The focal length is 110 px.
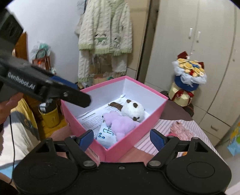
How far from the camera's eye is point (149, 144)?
337 mm

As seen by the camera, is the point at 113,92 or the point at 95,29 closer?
the point at 113,92

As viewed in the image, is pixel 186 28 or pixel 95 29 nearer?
pixel 186 28

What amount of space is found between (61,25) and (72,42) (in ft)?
1.030

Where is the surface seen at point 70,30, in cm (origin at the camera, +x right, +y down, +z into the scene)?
(-65.1, -98.4, 109.9)

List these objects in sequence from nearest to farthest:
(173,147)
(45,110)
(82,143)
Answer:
(173,147)
(82,143)
(45,110)

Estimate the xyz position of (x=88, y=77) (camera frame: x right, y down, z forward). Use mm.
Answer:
(-336, -289, 1085)

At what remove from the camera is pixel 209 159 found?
4.6cm

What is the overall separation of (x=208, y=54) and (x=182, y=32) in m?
0.278

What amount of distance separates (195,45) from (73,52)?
145.4 centimetres

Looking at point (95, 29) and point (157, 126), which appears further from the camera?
point (95, 29)

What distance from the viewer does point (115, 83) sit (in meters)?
0.437

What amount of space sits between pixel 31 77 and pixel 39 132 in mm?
1278

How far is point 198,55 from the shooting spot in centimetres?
68.1

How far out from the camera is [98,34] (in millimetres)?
817

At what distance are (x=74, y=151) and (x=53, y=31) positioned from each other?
1.506 meters

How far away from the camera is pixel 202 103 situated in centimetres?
82.5

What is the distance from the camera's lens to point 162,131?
0.385 metres

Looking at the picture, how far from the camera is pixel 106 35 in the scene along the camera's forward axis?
85.3 cm

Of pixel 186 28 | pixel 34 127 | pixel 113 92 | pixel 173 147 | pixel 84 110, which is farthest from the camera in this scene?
pixel 34 127

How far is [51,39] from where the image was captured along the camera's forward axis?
3.239ft

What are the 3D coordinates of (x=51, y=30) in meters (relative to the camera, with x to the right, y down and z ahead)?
(-0.832, -0.911, 0.921)

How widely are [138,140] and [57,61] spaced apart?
1452mm
